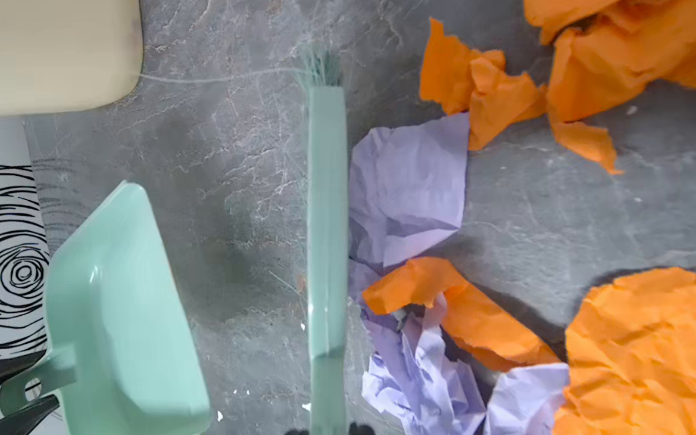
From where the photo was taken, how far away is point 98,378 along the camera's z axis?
0.903 feet

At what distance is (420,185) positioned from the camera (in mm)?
180

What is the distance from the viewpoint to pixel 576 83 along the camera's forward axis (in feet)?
0.451

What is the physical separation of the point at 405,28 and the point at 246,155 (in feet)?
0.411

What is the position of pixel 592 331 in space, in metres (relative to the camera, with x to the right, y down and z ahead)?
(0.090, 0.040, 0.153)

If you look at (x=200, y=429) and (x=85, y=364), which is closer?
(x=200, y=429)

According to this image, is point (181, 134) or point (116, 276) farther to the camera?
point (181, 134)

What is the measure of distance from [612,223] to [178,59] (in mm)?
270

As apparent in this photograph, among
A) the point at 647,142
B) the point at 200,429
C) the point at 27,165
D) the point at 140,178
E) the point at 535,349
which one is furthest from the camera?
the point at 27,165

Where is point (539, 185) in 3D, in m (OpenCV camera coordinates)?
(0.072, -0.012, 0.158)

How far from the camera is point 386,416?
0.224 metres

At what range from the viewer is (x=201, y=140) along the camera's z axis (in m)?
0.278

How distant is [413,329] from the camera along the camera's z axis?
189mm

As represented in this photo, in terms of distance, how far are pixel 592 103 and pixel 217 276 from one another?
0.832ft

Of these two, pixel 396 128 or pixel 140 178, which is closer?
pixel 396 128

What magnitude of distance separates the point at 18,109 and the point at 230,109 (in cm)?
15.7

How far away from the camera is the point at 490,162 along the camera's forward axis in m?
0.166

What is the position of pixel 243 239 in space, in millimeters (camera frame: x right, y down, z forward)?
(-73, 14, 270)

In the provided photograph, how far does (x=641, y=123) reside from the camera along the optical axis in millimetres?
137

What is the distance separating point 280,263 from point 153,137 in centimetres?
15.6

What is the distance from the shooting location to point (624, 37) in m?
0.128

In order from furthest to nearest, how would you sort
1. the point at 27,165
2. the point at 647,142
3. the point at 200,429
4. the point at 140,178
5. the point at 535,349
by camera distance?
the point at 27,165 > the point at 140,178 > the point at 200,429 > the point at 535,349 > the point at 647,142

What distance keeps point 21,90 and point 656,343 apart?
35.9 cm
